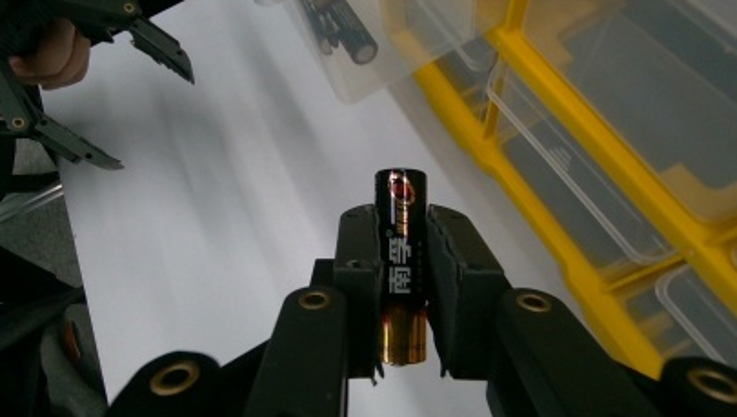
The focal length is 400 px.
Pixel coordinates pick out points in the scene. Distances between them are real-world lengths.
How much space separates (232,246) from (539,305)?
0.27 metres

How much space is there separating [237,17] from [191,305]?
0.923 ft

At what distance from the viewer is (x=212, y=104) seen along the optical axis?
354 millimetres

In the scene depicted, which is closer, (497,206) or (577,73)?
(577,73)

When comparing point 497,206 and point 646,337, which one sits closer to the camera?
point 646,337

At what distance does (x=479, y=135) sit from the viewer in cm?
27.3

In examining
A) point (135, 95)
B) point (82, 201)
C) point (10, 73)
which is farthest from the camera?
point (135, 95)

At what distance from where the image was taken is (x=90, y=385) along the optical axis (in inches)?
13.30

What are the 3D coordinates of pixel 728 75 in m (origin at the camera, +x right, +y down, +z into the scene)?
(0.100, -0.037, 0.111)

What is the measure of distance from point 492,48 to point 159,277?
0.28m

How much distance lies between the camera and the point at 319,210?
0.985 feet

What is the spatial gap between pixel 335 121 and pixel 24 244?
1.18 meters

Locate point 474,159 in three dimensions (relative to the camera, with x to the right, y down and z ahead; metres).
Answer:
(0.075, -0.035, 0.283)

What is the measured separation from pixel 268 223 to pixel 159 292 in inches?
3.83

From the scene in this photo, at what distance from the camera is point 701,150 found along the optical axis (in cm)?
13.0

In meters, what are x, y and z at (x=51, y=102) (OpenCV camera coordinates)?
(-0.316, -0.105, 0.385)

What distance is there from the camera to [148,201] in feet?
1.07

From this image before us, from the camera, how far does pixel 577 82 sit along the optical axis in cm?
16.7

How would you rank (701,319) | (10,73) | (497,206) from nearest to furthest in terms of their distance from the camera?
(701,319)
(10,73)
(497,206)

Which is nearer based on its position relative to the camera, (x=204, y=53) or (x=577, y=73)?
(x=577, y=73)

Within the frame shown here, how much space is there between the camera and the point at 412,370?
0.820 ft

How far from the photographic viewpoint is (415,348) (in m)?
0.09

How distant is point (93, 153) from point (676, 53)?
261 millimetres
